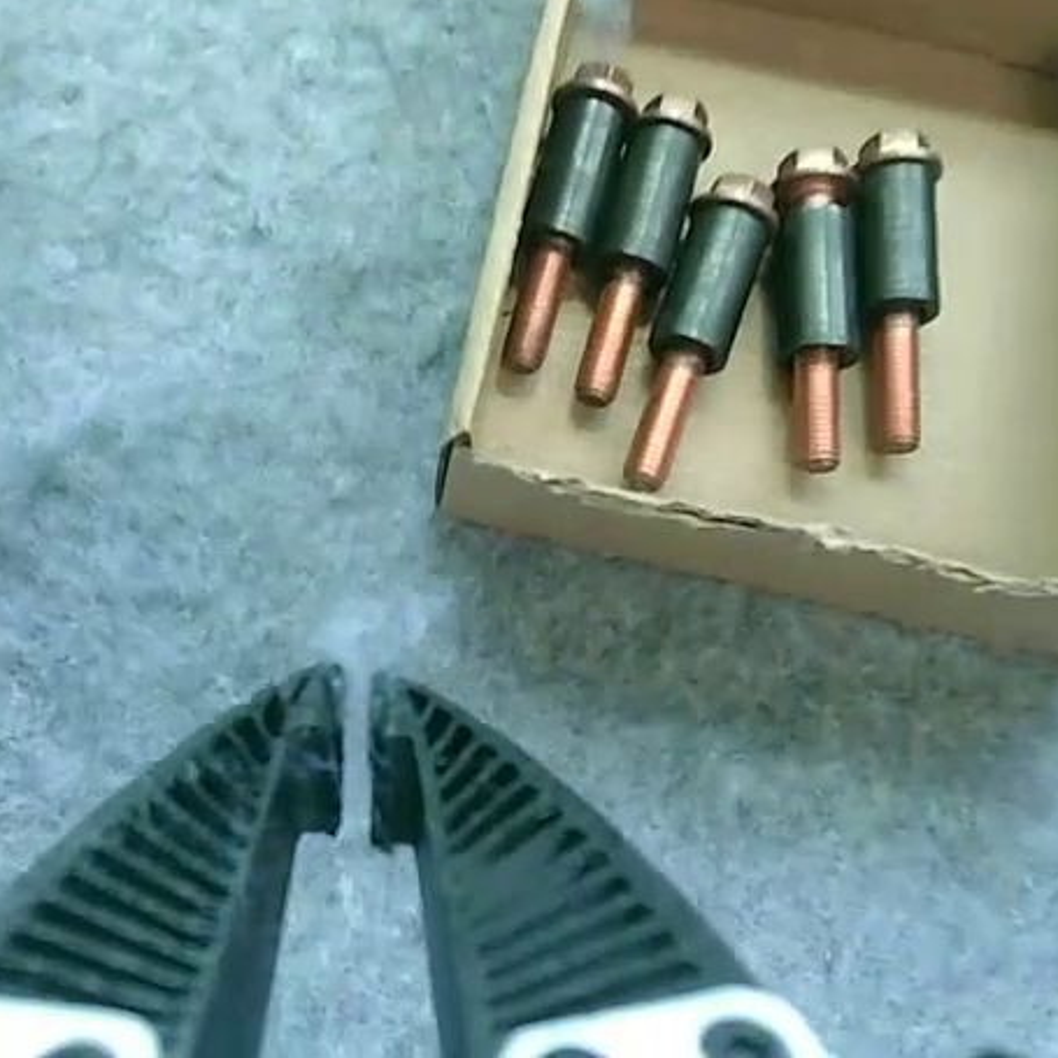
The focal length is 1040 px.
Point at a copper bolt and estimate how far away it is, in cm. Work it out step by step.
Pixel: (603, 359)
Endpoints: (591, 403), (632, 265)
Span in the image = √((632 − 591)² + (403 − 265)²) = 144 px
Real span ≈ 3.4 cm
Depth = focal length × real span / span in the image = 1040 × 3.4 / 144 = 24.6 cm
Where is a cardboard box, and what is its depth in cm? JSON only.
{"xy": [1001, 535], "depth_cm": 23.7}
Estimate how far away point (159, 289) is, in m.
0.244
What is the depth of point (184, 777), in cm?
10.7
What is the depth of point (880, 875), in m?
0.219
